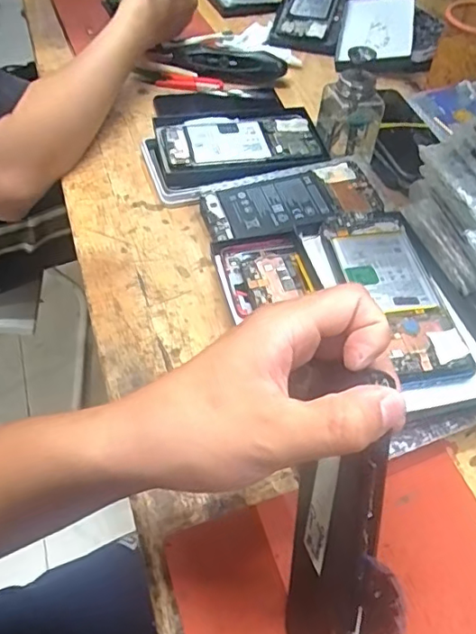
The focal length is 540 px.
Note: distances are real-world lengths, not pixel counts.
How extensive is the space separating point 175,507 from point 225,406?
15.8 centimetres

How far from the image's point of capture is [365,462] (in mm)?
239

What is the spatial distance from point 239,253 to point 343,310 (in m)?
0.228

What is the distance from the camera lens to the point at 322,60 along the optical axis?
70.0cm

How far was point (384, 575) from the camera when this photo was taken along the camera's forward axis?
0.230 m

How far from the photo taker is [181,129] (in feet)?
1.802

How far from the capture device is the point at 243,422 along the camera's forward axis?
0.722 feet

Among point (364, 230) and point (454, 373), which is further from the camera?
point (364, 230)

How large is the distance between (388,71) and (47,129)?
434mm

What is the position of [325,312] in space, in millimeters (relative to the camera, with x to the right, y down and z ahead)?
(40, -2, 246)

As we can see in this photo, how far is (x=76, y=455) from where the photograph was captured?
24.2cm

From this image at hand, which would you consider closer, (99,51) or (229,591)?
(229,591)

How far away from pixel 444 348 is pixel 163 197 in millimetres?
295

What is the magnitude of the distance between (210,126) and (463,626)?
473 mm

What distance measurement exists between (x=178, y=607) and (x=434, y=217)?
0.346 meters

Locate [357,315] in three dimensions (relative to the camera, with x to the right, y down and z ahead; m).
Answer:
(0.055, -0.001, 0.248)

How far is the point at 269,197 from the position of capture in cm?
49.5

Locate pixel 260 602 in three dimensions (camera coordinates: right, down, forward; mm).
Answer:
(14, 165, 320)

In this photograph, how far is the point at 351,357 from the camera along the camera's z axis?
0.245 metres

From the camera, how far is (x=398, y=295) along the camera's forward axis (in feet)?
1.334

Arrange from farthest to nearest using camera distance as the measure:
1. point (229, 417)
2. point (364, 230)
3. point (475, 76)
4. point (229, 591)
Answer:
1. point (475, 76)
2. point (364, 230)
3. point (229, 591)
4. point (229, 417)

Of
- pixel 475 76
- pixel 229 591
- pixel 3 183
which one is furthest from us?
pixel 475 76

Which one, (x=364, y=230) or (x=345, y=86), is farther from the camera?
(x=345, y=86)
